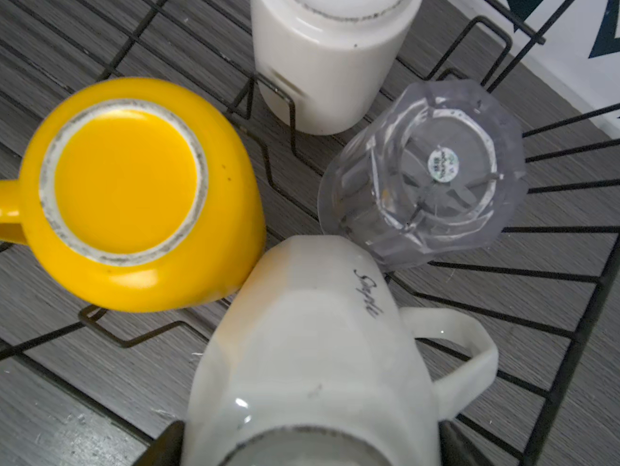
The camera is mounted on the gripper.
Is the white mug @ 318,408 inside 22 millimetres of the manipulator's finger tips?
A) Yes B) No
B
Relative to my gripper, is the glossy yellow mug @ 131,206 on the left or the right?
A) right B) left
B
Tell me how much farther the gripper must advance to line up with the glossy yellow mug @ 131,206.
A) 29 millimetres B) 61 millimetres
A
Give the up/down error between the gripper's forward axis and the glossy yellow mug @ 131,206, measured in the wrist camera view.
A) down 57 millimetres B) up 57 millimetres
B
